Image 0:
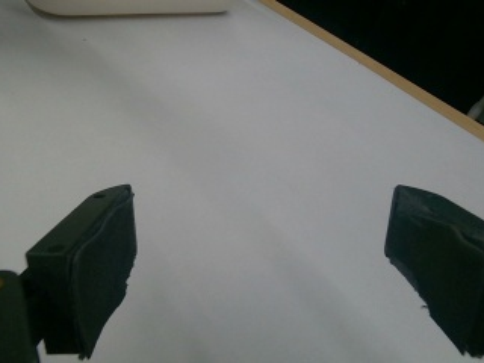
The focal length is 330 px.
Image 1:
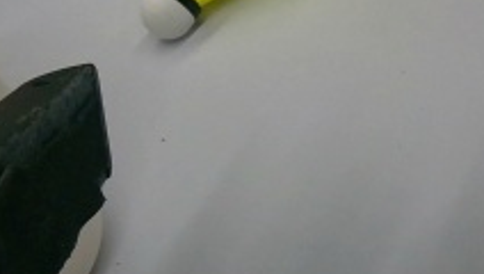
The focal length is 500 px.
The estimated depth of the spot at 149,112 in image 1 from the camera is 22.8 cm.
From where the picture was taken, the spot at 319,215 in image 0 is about 21.6 cm away.
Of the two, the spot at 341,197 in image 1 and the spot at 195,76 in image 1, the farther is the spot at 195,76 in image 1.
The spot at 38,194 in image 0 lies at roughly 17.2 cm from the camera.
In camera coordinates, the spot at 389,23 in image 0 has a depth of 139.5 cm.
